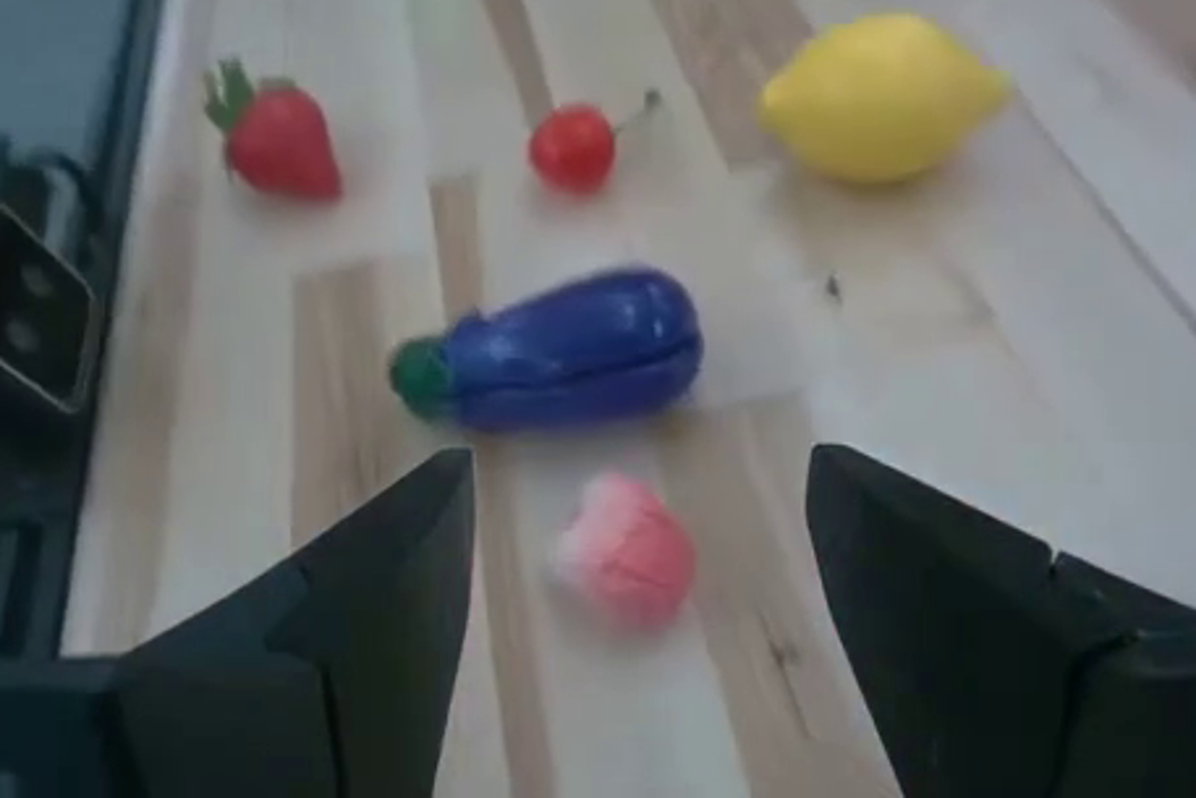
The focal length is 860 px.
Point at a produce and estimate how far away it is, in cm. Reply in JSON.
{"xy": [574, 349], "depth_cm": 18.6}
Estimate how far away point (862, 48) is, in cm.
21.2
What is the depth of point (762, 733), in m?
0.161
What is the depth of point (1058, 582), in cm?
6.8
